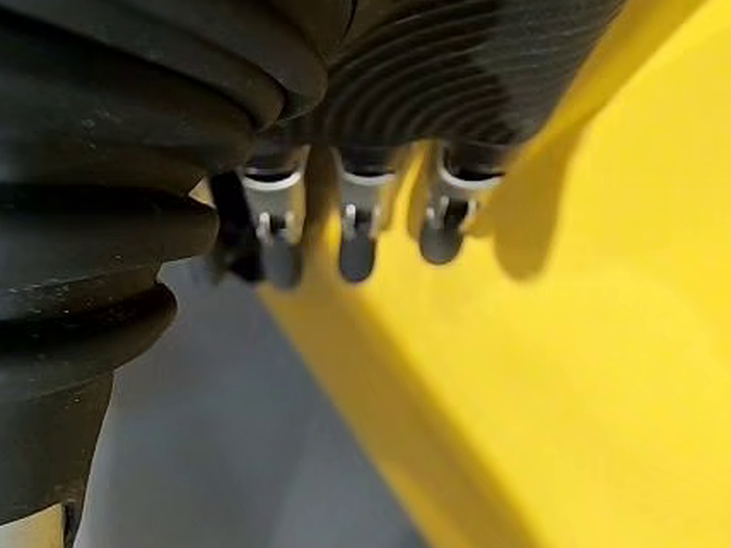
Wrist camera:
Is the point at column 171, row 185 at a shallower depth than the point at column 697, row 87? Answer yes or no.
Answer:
Yes.
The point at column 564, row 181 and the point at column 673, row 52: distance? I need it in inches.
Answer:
About 1.5 inches.
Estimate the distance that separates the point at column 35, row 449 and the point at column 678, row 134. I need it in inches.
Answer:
5.7 inches or so.
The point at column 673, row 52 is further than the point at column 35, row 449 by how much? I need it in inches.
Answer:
My estimate is 2.9 inches.
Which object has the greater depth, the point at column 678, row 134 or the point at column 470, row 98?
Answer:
It's the point at column 678, row 134.
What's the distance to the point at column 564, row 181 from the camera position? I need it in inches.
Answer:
About 6.3 inches from the camera.
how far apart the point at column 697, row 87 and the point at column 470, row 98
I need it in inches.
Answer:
Just about 2.2 inches.
